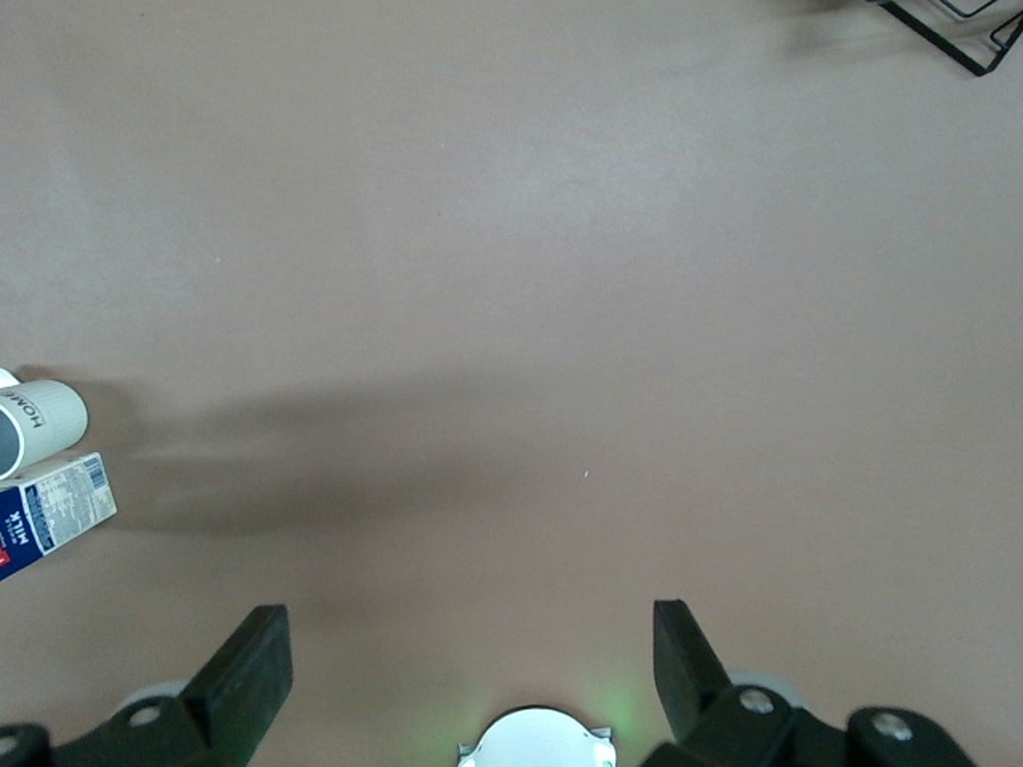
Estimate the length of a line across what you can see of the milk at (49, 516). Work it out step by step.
Actual size ≈ 7.8 cm
Endpoints: (25, 470), (64, 543)
Size in pixels = √((64 - 25)² + (543 - 470)²) = 83 px
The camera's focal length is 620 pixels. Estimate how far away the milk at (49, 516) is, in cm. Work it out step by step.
Depth = focal length × actual size / size in pixels = 620 × 7.8 / 83 = 58.3 cm
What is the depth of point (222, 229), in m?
0.611
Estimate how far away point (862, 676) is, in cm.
71.3
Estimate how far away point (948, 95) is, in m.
0.590
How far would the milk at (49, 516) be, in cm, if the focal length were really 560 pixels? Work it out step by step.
Depth = focal length × actual size / size in pixels = 560 × 7.8 / 83 = 52.6 cm
